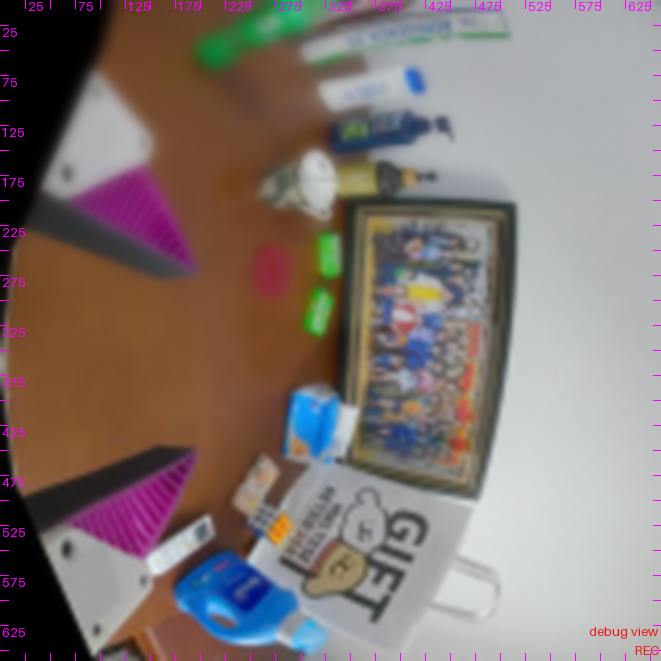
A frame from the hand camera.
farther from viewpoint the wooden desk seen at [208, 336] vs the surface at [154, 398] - the wooden desk seen at [208, 336]
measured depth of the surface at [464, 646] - 0.73 m
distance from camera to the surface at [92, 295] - 0.34 m
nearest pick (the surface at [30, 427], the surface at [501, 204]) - the surface at [30, 427]
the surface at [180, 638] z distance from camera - 0.52 m
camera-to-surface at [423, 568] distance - 0.50 m
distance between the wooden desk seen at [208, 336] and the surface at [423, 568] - 0.51 m
